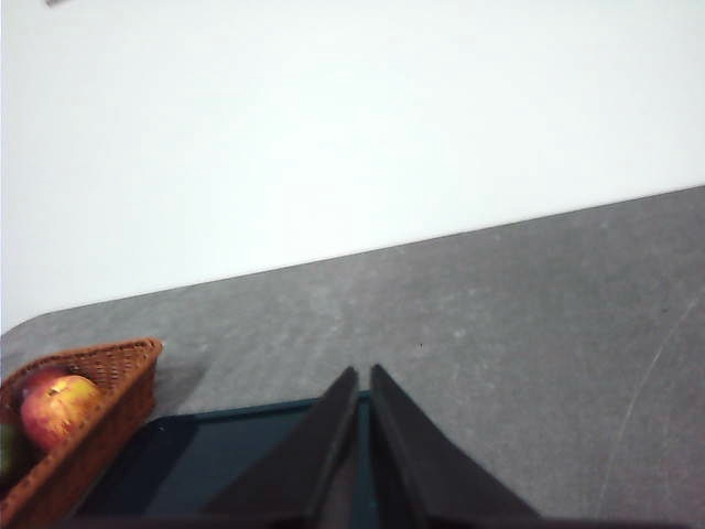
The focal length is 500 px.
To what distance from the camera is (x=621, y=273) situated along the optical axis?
529 mm

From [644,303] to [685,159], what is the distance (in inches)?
12.03

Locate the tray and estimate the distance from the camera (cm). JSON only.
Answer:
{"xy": [220, 457], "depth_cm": 43.3}

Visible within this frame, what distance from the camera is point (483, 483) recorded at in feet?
0.24

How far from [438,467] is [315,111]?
69.3cm

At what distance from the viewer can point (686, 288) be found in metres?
0.47

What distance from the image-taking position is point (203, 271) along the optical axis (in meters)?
0.86

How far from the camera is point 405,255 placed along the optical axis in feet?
2.42

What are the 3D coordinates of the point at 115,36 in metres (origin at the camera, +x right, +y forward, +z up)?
(-0.357, 0.723, 0.328)

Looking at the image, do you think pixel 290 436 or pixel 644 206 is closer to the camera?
pixel 290 436

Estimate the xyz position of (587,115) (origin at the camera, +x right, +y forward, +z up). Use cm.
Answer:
(29.9, 66.1, 19.6)

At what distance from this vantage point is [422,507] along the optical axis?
0.07 meters

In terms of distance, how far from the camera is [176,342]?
68.0cm

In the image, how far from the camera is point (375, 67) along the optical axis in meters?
0.68

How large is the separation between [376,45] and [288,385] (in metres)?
0.46

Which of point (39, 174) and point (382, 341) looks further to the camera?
point (39, 174)

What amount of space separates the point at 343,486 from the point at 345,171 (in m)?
0.68

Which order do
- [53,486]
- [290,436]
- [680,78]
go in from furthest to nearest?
[680,78], [53,486], [290,436]
